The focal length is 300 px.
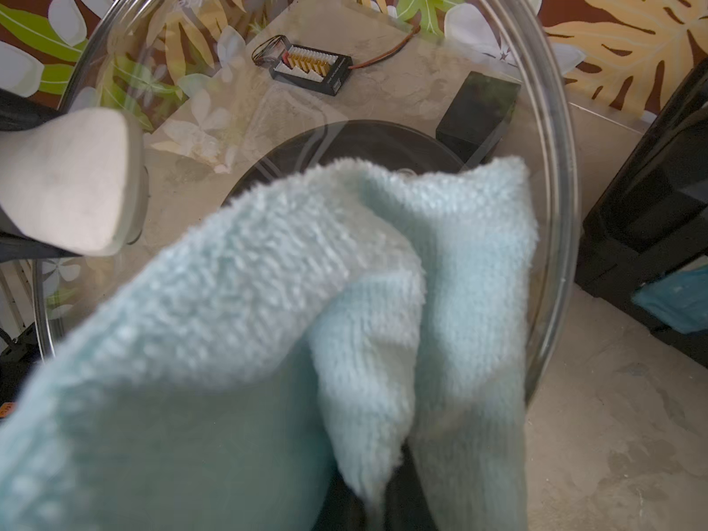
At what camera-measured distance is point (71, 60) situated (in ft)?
1.628

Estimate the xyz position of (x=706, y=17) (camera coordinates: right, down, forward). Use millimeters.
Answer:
(361, -237, 283)

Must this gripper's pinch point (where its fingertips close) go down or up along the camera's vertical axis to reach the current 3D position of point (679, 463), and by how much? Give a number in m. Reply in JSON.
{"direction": "down", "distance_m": 0.115}

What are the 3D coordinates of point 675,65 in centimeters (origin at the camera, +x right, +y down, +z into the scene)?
(37.5, -21.7, 32.3)

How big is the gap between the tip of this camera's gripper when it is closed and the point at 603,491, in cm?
30.8

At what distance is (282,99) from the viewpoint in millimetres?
529

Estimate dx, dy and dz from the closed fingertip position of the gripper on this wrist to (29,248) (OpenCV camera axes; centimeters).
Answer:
(-12.7, -5.6, 2.3)

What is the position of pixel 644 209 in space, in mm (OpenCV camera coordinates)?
(203, -37, 195)

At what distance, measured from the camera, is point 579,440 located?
27.4 centimetres

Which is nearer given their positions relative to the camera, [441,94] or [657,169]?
[657,169]

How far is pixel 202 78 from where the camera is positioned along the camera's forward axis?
0.643 meters

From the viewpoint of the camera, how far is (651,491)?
24.9 centimetres

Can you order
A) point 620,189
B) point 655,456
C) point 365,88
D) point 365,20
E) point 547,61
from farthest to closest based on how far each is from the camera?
point 365,20
point 365,88
point 655,456
point 620,189
point 547,61

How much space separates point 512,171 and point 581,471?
1.068ft

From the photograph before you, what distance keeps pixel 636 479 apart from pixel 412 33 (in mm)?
628

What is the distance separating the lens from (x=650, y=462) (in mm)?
255

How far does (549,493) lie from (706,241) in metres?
0.234

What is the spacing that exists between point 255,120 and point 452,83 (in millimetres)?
334

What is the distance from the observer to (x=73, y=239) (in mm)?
92

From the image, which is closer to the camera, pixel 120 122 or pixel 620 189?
pixel 120 122

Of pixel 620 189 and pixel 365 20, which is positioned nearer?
pixel 620 189

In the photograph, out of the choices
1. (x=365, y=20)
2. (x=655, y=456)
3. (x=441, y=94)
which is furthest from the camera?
(x=365, y=20)

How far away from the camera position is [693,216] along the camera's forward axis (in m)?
0.171

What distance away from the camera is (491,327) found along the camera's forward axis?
0.240 feet

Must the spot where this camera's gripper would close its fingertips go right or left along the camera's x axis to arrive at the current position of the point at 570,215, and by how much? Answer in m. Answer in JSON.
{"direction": "right", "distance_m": 0.077}

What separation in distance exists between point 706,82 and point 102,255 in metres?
0.389

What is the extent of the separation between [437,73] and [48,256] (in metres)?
0.515
